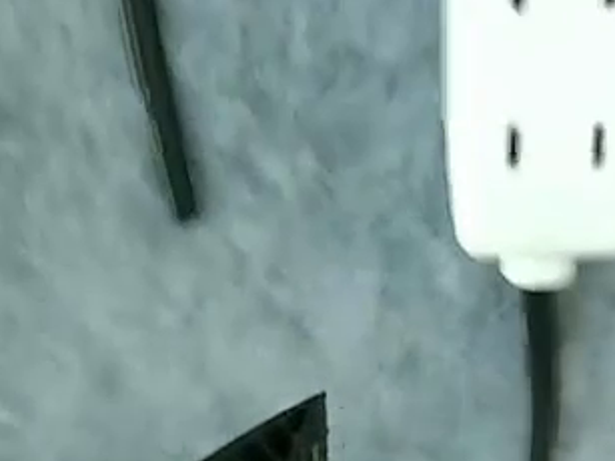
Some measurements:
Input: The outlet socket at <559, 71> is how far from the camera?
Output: The depth is 12.1 cm.
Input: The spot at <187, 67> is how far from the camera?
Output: The depth is 14.5 cm.
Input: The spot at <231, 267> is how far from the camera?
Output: The depth is 15.6 cm.
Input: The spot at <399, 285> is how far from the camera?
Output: The depth is 15.4 cm.
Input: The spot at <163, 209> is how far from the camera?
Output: The depth is 15.4 cm.
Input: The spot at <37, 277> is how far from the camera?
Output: The depth is 16.1 cm.
